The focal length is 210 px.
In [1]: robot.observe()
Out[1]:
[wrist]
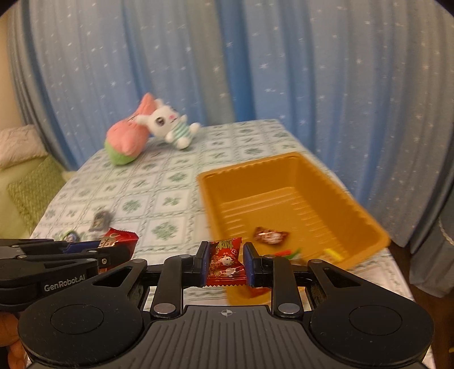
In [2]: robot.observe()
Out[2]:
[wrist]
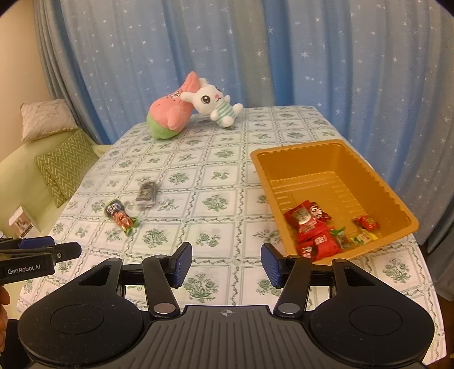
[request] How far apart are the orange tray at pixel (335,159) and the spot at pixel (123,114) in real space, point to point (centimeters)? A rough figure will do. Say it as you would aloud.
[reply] One hundred twenty-two centimetres.
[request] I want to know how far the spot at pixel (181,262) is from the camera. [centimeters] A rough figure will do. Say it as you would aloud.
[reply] Ten centimetres.
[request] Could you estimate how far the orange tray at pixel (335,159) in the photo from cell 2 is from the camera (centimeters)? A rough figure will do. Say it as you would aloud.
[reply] Forty-one centimetres.
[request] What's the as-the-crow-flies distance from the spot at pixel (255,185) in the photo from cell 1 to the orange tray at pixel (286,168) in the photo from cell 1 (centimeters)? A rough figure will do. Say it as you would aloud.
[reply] Seven centimetres.
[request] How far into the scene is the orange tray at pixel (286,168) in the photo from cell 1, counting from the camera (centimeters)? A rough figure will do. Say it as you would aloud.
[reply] Forty-one centimetres.
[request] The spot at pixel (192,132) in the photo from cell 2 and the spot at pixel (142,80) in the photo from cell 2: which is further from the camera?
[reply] The spot at pixel (142,80) in the photo from cell 2.
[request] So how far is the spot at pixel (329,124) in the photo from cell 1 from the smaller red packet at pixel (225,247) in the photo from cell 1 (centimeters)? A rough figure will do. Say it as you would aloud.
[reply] Eighty-four centimetres.
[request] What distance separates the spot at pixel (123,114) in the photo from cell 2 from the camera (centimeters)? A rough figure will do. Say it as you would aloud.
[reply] One hundred fifteen centimetres.
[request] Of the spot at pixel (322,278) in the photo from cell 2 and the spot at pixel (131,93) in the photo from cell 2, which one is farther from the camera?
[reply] The spot at pixel (131,93) in the photo from cell 2.
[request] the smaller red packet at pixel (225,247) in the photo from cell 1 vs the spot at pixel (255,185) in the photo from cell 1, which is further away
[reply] The spot at pixel (255,185) in the photo from cell 1.
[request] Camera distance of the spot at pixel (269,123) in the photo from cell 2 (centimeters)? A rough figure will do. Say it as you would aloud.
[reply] Sixty-four centimetres.
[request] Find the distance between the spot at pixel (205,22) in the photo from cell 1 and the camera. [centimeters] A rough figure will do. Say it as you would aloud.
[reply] Fifty-five centimetres.
